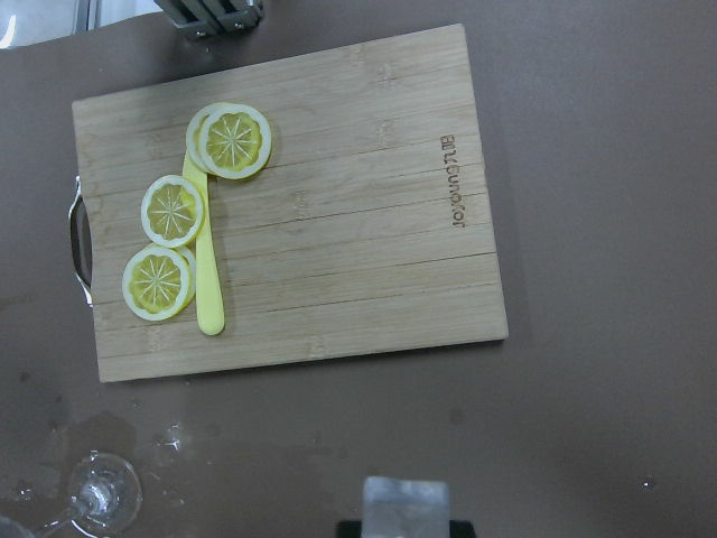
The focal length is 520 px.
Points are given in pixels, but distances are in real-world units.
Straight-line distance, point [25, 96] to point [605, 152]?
Close to 49.7 cm.
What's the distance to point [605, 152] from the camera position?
Its depth is about 38.6 cm.
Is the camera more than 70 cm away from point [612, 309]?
no
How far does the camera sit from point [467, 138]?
I'd estimate 38.6 cm.
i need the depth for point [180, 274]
Roughly 41.0 cm.
